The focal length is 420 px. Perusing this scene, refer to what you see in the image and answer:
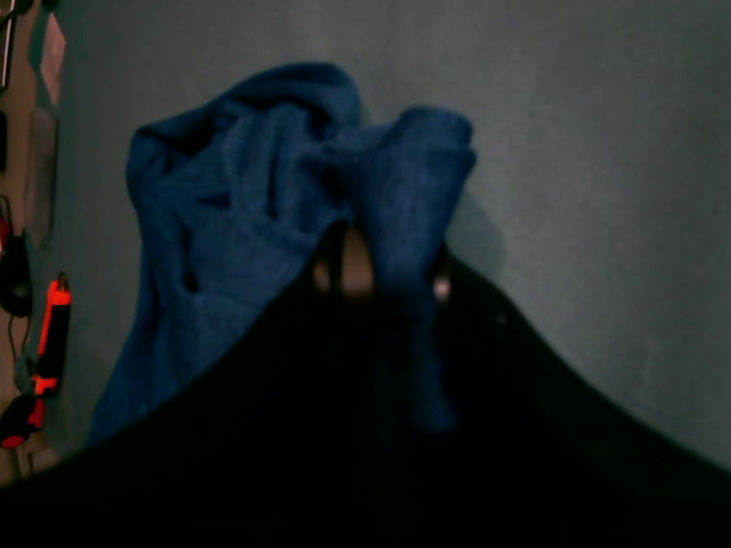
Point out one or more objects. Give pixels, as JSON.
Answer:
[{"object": "shirt", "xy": [303, 189]}]

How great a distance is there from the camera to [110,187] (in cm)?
33.3

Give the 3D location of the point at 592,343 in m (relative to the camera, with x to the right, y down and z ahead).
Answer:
(0.050, 0.015, 0.089)

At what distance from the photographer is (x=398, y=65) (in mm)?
128

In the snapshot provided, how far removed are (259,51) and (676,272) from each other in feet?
0.590

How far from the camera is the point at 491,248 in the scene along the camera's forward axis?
0.336 feet

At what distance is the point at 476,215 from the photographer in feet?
0.341

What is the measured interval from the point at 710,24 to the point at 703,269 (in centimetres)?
4.7

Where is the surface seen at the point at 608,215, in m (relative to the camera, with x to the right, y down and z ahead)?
(0.053, -0.013, 0.087)

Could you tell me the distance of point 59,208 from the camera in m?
0.434

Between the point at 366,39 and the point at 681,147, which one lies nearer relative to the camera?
the point at 681,147

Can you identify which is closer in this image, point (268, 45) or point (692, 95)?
point (692, 95)

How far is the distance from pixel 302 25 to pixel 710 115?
142 millimetres

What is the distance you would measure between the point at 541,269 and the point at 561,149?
28 mm

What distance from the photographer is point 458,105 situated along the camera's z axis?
4.47 inches

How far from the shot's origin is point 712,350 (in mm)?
74

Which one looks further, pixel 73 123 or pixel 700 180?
pixel 73 123

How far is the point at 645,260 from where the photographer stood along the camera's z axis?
0.268ft
